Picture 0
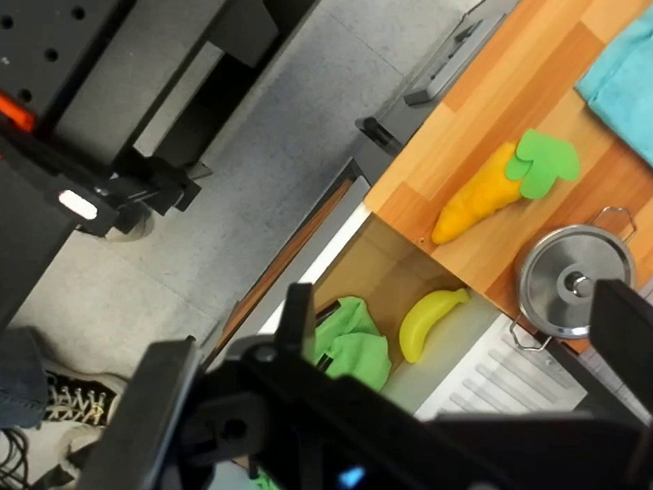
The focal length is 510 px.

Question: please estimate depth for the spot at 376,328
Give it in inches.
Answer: 22 in

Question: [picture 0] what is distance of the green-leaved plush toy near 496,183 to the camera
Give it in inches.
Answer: 16 in

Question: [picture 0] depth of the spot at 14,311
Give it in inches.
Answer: 13 in

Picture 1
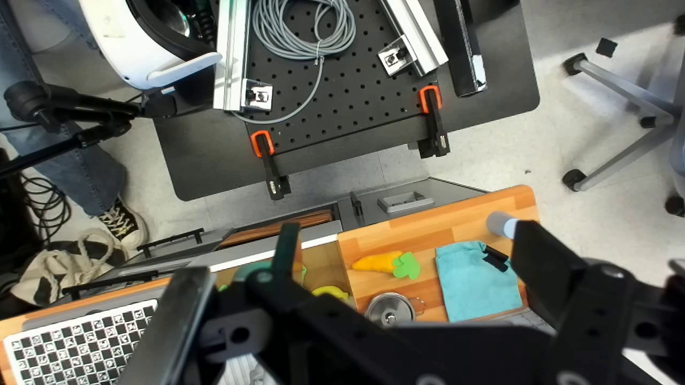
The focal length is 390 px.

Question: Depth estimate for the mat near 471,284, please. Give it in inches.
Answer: 31 in

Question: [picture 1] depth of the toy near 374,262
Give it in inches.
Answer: 31 in

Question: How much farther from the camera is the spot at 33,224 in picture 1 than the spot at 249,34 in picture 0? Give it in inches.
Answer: 23 in

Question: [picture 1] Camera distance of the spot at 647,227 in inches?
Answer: 53 in

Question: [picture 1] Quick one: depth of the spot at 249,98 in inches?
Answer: 24 in

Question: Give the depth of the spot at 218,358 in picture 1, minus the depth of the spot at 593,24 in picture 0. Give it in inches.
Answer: -12 in

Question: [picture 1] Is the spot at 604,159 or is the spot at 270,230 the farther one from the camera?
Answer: the spot at 604,159

